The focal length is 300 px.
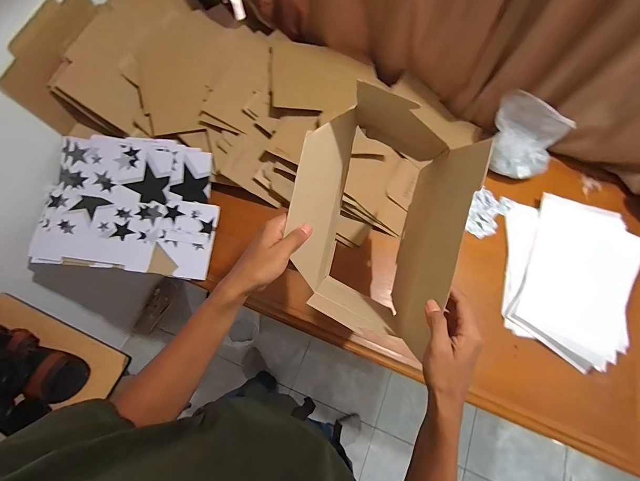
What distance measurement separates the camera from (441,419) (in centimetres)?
34.0

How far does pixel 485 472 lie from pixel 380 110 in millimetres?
1577

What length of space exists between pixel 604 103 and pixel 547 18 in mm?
284

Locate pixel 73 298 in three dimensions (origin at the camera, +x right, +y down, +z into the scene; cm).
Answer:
(-87.2, 20.6, 107.1)

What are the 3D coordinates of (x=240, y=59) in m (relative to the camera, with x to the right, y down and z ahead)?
(-0.233, -0.532, 0.890)

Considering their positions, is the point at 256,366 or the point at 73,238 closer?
the point at 73,238

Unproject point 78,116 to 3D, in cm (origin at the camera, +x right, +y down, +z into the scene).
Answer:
(-66.3, -34.1, 82.9)

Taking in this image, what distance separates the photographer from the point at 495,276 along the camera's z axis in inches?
31.76

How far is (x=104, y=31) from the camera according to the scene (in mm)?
811

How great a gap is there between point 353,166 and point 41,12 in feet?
2.64

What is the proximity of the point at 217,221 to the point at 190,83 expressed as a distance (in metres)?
0.52

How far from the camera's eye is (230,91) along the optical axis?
2.774ft

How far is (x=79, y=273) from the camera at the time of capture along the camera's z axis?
1023 mm

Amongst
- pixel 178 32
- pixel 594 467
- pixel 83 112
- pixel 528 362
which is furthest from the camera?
pixel 594 467

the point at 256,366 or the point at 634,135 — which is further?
the point at 256,366

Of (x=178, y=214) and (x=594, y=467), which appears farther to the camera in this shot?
(x=594, y=467)

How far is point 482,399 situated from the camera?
751 mm

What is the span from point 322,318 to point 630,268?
2.751 feet

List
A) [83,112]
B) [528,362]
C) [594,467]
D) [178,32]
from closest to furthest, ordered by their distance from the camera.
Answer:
[528,362] → [83,112] → [178,32] → [594,467]

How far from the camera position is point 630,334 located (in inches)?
29.59

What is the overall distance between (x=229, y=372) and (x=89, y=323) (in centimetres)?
59.8

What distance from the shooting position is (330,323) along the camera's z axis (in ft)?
2.46

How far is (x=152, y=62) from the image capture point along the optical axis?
2.981ft
